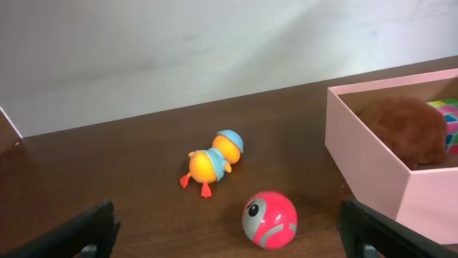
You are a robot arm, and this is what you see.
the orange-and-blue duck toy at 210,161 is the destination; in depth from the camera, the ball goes farther
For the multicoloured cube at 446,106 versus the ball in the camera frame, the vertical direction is up.
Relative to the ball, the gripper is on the left.
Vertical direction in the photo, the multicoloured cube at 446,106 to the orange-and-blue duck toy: down.
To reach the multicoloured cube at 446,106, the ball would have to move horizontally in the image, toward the right.
